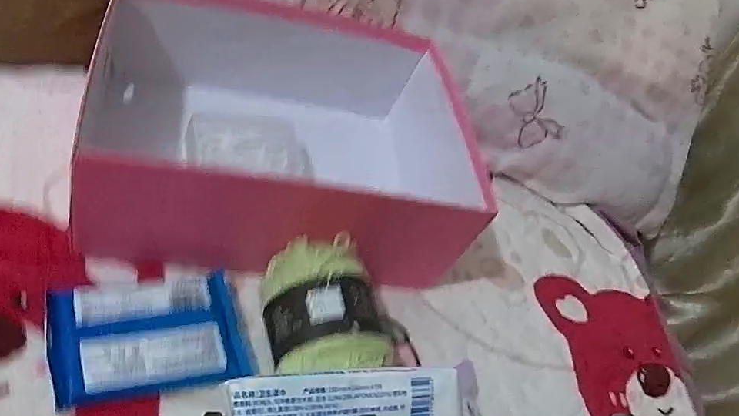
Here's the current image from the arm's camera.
Question: how long is the blue packet at (x=115, y=342) actually, not in the image
(Unit: centimeters) Roughly is fine. Say it as you would aloud.
Answer: Thirteen centimetres.

Question: What's the z-distance of the blue packet at (x=115, y=342) from the camera? (Unit: centimeters) Roughly is fine. Say it as you would aloud.
Answer: Thirty-five centimetres.

